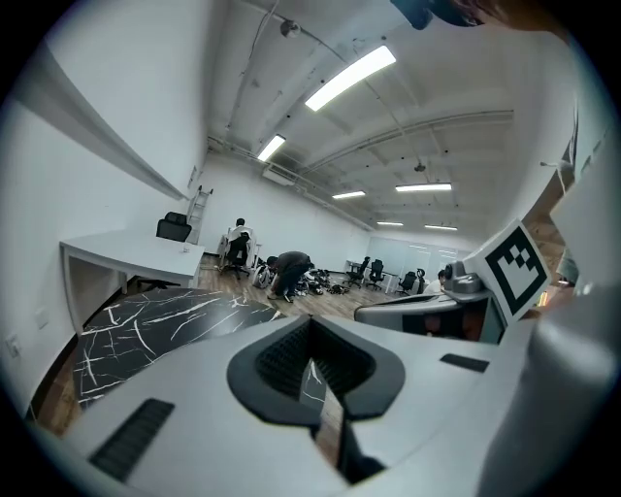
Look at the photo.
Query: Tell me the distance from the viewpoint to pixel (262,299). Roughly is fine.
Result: approx. 2.3 m
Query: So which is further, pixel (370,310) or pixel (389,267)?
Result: pixel (389,267)
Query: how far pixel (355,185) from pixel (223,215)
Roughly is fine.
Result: approx. 4.5 m
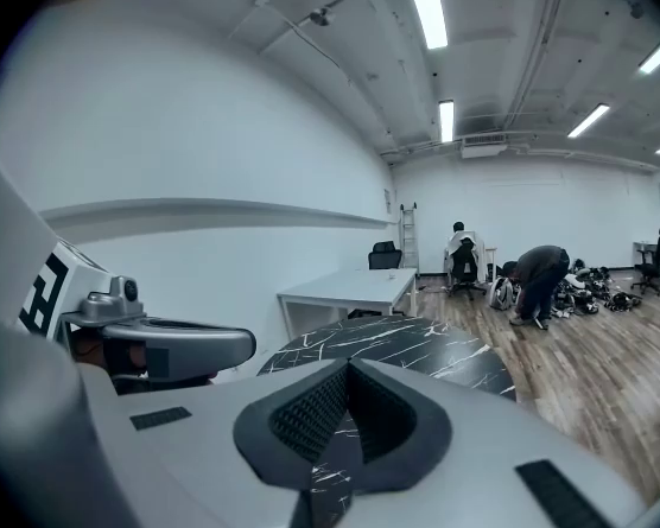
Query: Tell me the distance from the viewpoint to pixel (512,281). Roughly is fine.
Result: approx. 1.8 m
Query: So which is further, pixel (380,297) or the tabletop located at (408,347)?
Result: pixel (380,297)
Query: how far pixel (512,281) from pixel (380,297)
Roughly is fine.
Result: approx. 2.4 m
